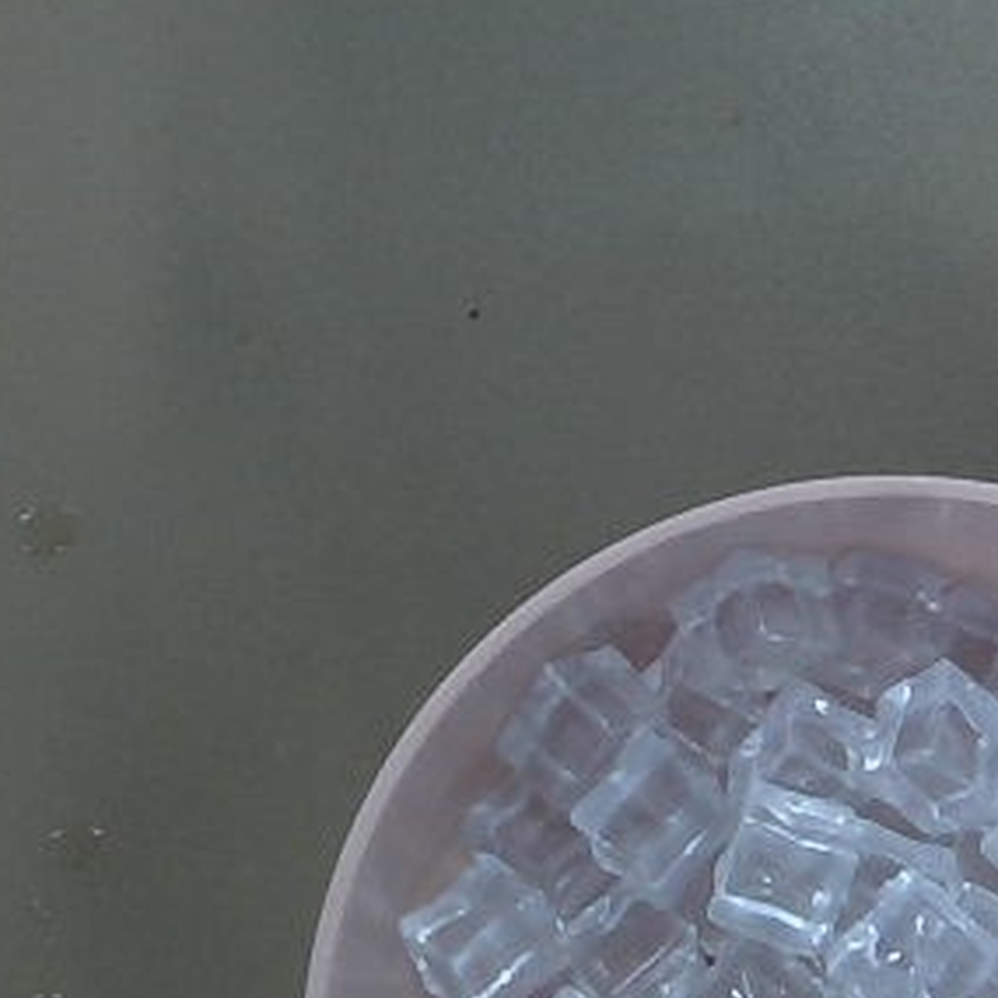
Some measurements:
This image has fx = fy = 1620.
In this picture, how far from the camera is the ice at <481, 943>?
That's 12.0 in.
Verify: width of the ice at <481, 943> > 2 in? Return a boolean.
False
